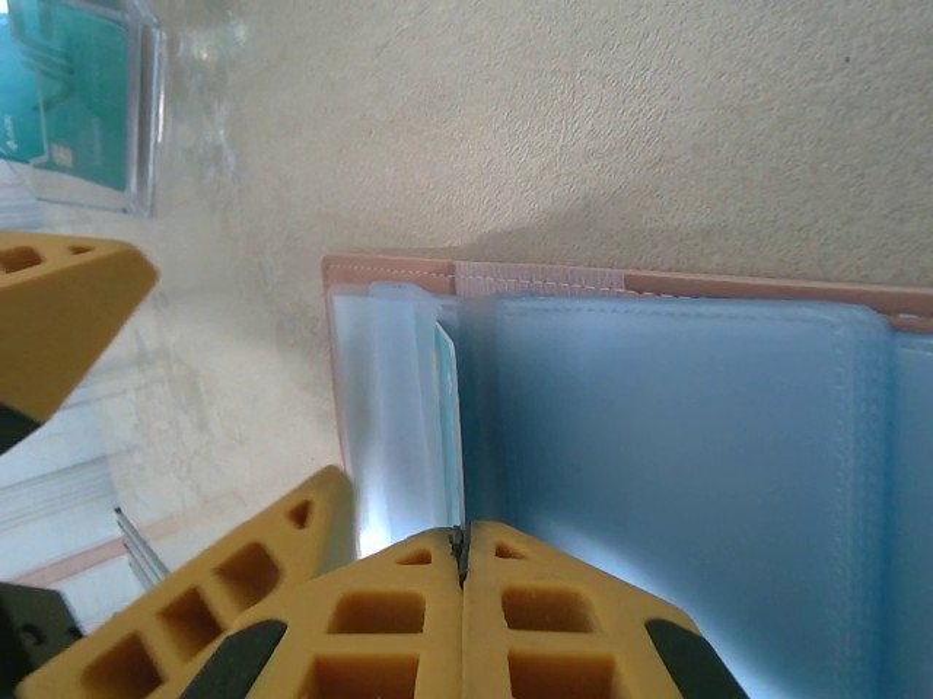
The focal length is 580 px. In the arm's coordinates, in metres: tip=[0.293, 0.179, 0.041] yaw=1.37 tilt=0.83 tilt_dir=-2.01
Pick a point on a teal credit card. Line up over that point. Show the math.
Teal credit card: pixel (446, 382)
Going straight down, the gripper lands at: (573, 490)
Gap right in the picture ≈ -0.029 m
Gap up in the picture ≈ 0.017 m
Picture right, in the arm's axes = (cos(yaw), sin(yaw)) = (cos(1.37), sin(1.37)) = (0.199, 0.980)
Picture up, in the arm's axes = (-sin(yaw), cos(yaw)) = (-0.980, 0.199)
Move = gap right × picture right + gap up × picture up = -0.029 × (0.199, 0.980) + 0.017 × (-0.980, 0.199) = (-0.022, -0.025) m
Goal = tip + move = (0.293, 0.179) + (-0.022, -0.025) = (0.271, 0.154) m
Distance to move = √((-0.022)² + (-0.025)²) = 0.033 m
Lined up to begin with (within 0.02 m)? 0.033 ≥ 0.02, so no
